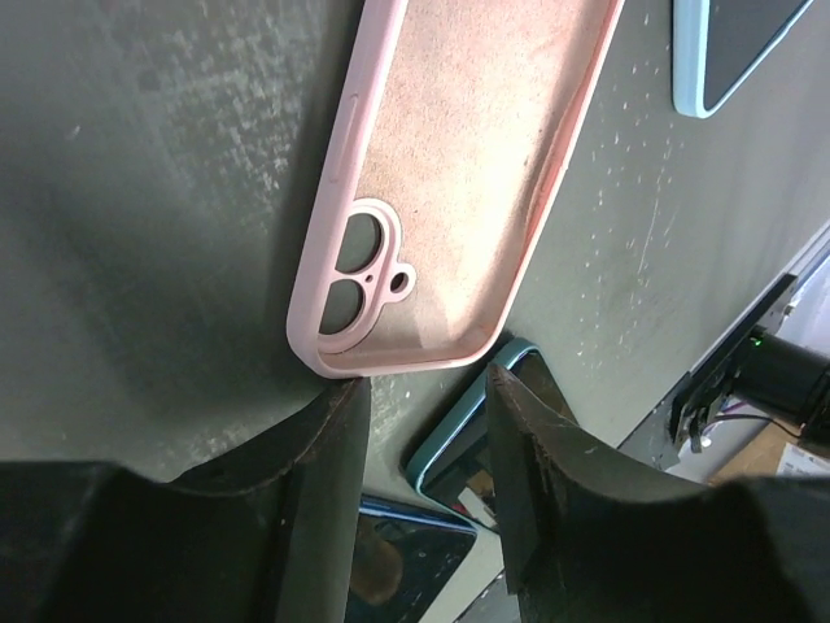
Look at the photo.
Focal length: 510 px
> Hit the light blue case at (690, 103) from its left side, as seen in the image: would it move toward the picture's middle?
No
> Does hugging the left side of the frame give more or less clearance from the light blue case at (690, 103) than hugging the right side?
More
